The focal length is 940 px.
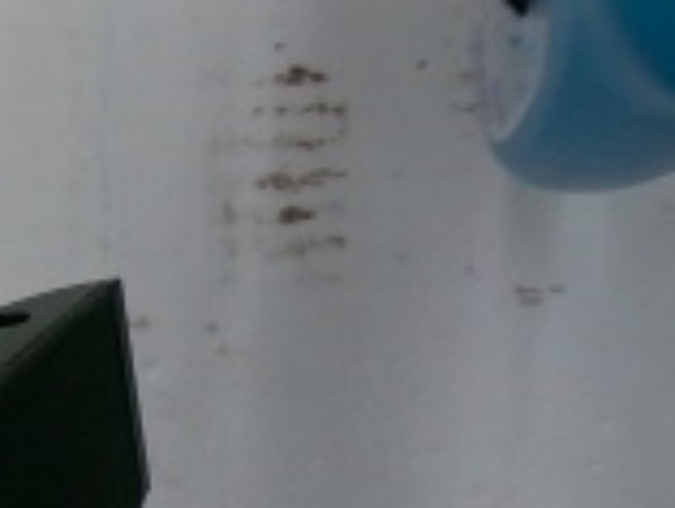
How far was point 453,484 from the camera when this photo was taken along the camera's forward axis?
0.302 metres

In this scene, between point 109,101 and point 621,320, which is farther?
point 109,101

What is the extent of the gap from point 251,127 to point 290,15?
0.039 m

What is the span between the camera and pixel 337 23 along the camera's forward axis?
31.7 cm

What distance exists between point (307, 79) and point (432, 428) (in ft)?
0.399

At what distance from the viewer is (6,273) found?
32.1cm

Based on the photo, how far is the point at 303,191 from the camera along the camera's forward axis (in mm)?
314

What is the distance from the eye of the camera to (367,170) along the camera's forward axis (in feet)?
1.025

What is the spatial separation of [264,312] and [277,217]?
31 millimetres

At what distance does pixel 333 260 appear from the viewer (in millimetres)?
311

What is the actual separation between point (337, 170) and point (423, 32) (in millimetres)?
54

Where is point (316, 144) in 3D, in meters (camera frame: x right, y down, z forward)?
(-0.006, -0.036, 0.315)

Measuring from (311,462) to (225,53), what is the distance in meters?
0.137

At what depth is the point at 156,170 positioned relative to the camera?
319mm

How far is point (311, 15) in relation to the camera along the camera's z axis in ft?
1.042

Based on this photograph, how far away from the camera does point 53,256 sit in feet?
1.049

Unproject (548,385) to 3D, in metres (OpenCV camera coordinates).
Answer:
(0.070, 0.044, 0.302)

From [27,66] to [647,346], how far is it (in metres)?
0.222

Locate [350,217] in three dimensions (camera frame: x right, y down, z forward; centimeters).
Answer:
(0.5, -1.2, 31.2)
